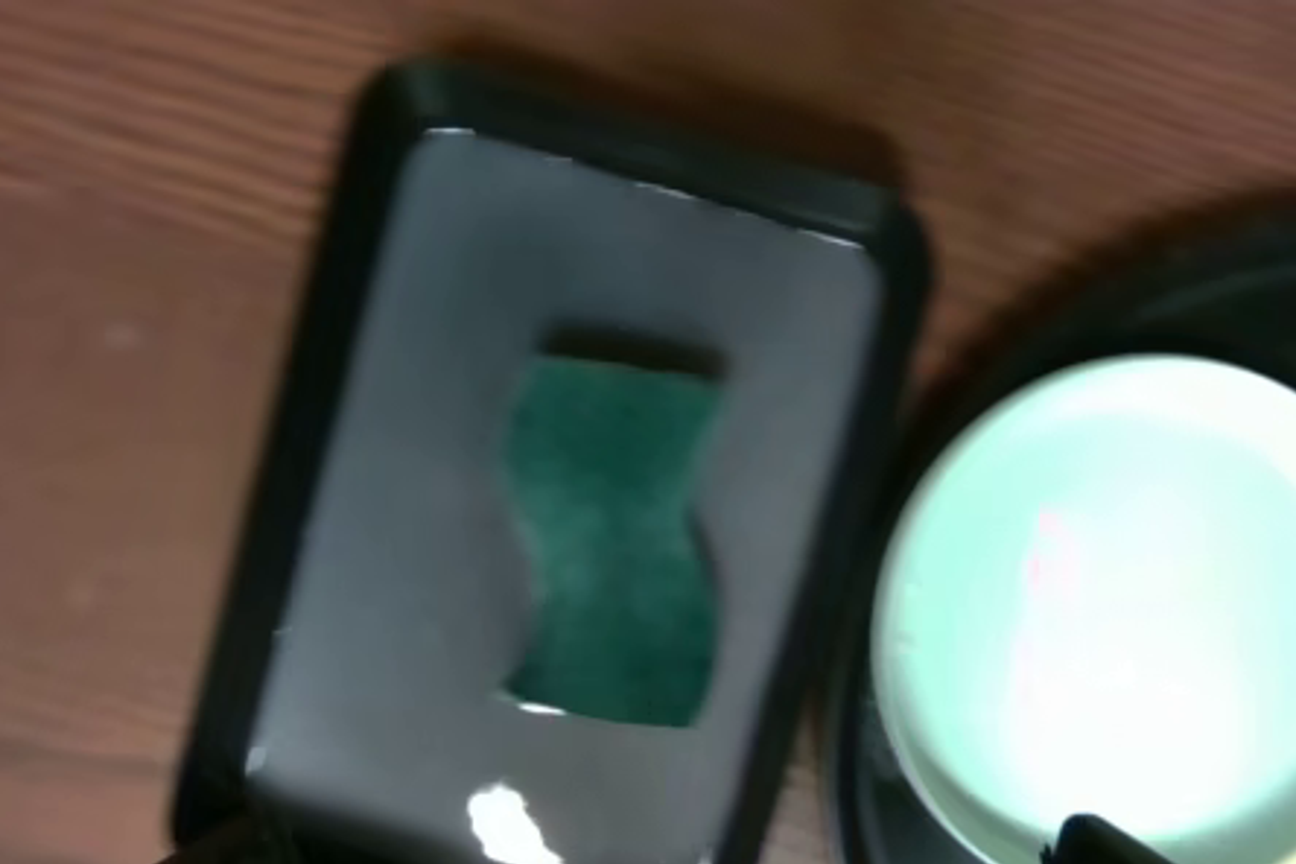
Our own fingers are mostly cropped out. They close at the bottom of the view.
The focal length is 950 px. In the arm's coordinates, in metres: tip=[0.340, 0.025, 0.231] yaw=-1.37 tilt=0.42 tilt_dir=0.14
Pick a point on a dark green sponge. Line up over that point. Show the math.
Dark green sponge: pixel (611, 418)
Spot straight below the gripper: (649, 603)
Error right in the image ~ -0.013 m
Error up in the image ~ 0.059 m
Image right, in the arm's axes = (cos(yaw), sin(yaw)) = (cos(-1.37), sin(-1.37)) = (0.199, -0.980)
Image up, in the arm's axes = (-sin(yaw), cos(yaw)) = (0.980, 0.199)
Move = error right * image right + error up * image up = -0.013 * (0.199, -0.980) + 0.059 * (0.980, 0.199) = (0.055, 0.024) m
New position = tip + move = (0.340, 0.025) + (0.055, 0.024) = (0.395, 0.049) m
Length of the move = sqrt(0.055**2 + 0.024**2) = 0.060 m
Lined up before the move (within 0.02 m)? 0.060 >= 0.02, so no
